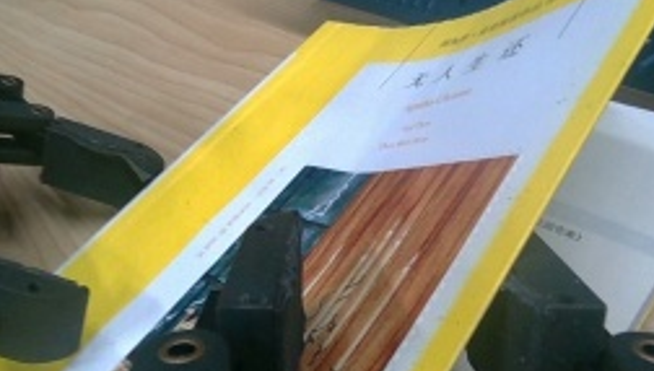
The point at 211,265 and the point at 351,198: which is further from the camera?
Answer: The point at 211,265.
Please report the distance between the lens and the point at 442,131. (in mm)
Answer: 127 millimeters.
depth of the point at 572,203
(in mm)
Answer: 153 millimeters.
Report the point-to-point distance between the point at 421,131 and the point at 211,265. (in mm)
Answer: 69 millimeters.
What's the z-distance of the point at 421,131 from the camera, in mm?
Answer: 137 millimeters.
From the camera's point of view, is the point at 595,284 or the point at 489,162 farther away?
Answer: The point at 595,284.
What's the as-the-crow-flies distance from the point at 351,198 to the point at 572,203, in mm?
Answer: 64 millimeters.
